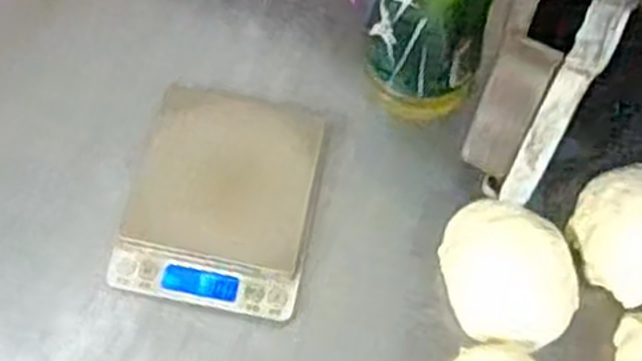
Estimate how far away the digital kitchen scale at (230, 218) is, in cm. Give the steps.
Edges: (240, 95), (197, 305)
Real size ≈ 12.2 cm
Size in pixels = √((240 − 197)² + (305 − 95)²) = 214 px
Focal length ≈ 950 px
Distance = focal length × real size ÷ size in pixels = 950 × 12.2 ÷ 214 = 54.2 cm
